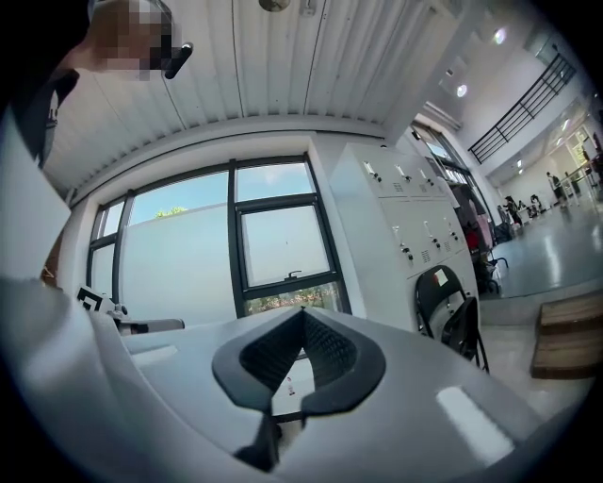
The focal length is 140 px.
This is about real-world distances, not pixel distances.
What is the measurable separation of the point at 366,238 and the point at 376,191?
27.5 cm

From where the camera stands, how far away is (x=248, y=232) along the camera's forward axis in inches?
50.94

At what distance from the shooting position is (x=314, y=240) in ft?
4.484

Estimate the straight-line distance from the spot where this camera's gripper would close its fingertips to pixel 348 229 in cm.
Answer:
97.8

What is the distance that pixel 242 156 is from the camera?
1466 millimetres

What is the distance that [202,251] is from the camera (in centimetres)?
116.3

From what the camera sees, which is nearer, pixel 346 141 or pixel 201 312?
pixel 201 312

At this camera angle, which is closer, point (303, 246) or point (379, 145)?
point (303, 246)

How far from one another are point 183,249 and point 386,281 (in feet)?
5.568

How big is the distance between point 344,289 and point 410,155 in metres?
1.307

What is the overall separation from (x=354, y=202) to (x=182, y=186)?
6.273 ft

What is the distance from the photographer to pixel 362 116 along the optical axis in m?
1.492

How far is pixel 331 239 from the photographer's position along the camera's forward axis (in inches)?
52.32

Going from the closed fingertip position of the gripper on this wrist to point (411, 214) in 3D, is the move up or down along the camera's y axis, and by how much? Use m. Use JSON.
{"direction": "up", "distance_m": 0.186}

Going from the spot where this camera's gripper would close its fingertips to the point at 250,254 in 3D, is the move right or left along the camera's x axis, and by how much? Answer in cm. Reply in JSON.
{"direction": "left", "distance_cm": 49.3}

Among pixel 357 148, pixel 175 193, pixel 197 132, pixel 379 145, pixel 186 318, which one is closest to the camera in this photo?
pixel 357 148

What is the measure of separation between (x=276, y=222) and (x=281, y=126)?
1.082 metres

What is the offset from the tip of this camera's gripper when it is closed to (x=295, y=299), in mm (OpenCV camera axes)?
(-78, 496, 1084)

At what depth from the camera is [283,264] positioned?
1258 millimetres

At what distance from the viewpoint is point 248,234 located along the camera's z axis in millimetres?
1289

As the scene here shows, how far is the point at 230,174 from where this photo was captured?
1.392 metres

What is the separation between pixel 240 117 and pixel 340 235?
1680 mm

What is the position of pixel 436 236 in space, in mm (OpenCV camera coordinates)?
(827, -7, 701)

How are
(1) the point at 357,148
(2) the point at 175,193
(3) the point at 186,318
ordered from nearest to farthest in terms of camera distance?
(1) the point at 357,148 → (3) the point at 186,318 → (2) the point at 175,193

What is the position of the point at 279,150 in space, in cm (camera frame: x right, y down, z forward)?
(-30.8, -104.4, 153.4)

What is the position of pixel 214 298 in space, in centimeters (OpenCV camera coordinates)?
(-78.8, 53.2, 105.6)

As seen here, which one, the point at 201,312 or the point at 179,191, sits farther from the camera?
the point at 179,191
